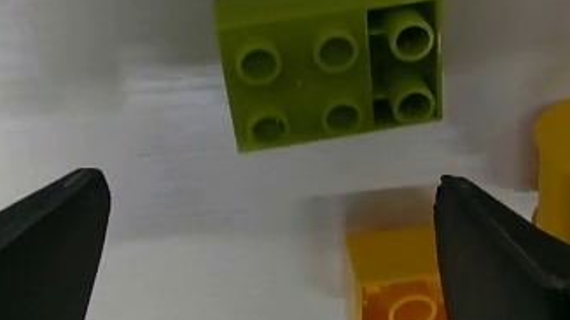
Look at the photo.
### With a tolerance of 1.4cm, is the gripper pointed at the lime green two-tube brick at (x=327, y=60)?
No.

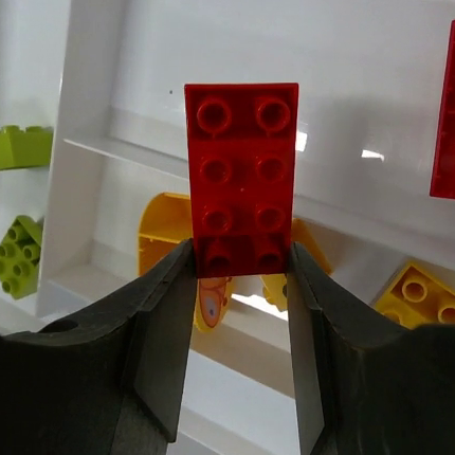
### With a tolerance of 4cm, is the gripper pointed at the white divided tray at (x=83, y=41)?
No.

